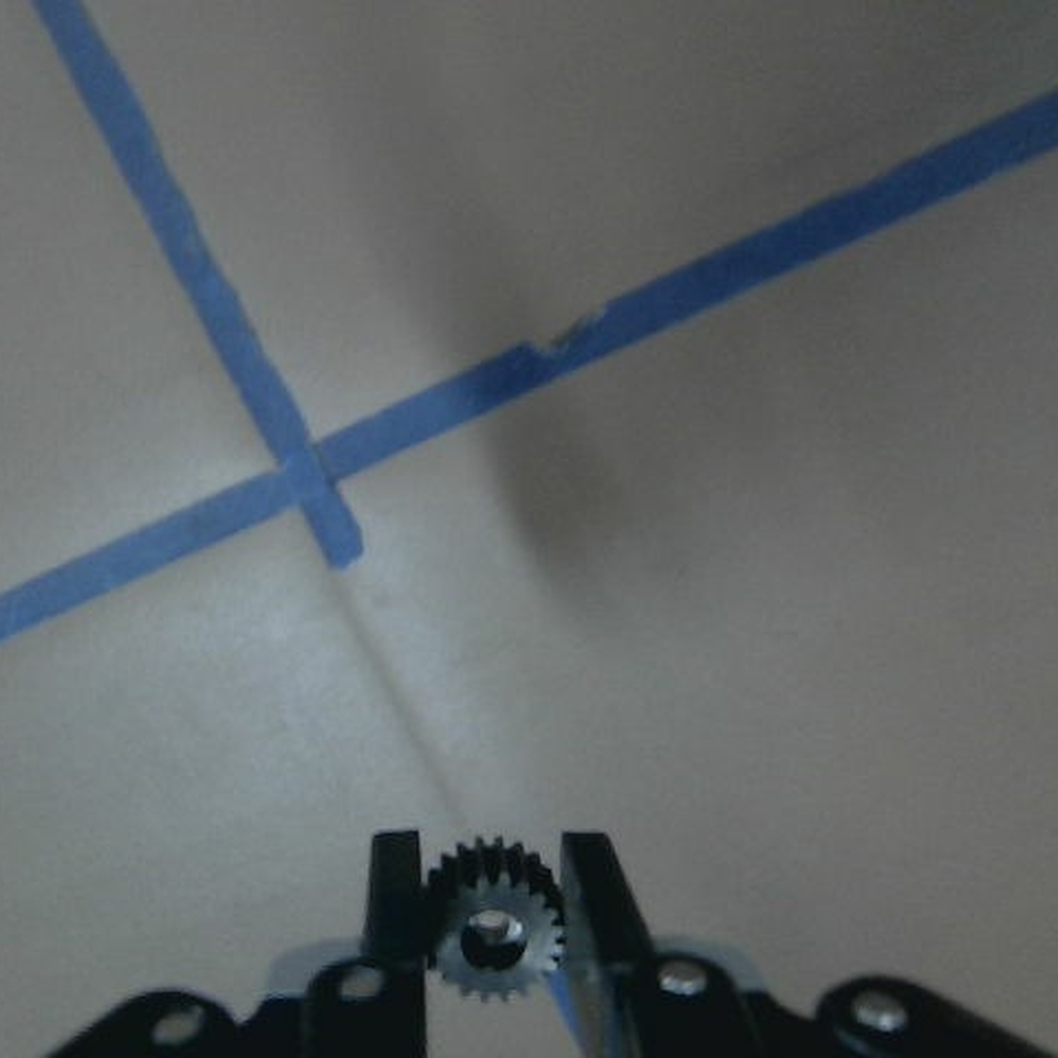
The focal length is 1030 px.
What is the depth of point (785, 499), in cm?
21.5
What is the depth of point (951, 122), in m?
0.194
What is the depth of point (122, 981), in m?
0.260
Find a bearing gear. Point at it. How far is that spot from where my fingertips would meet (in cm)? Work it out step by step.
Where the fingertips would meet: pixel (489, 898), depth: about 16.0 cm
Bearing gear: pixel (494, 898), depth: about 13.8 cm
Ahead = object depth - fingertip depth = 13.8 - 16.0 = -2.2 cm
Right of the fingertips: about -0.1 cm
Down from the fingertips: about -0.8 cm
Total distance = sqrt(ahead^2 + right^2 + down^2) = sqrt((-2.2)^2 + (-0.1)^2 + (-0.8)^2) = 2.3 cm
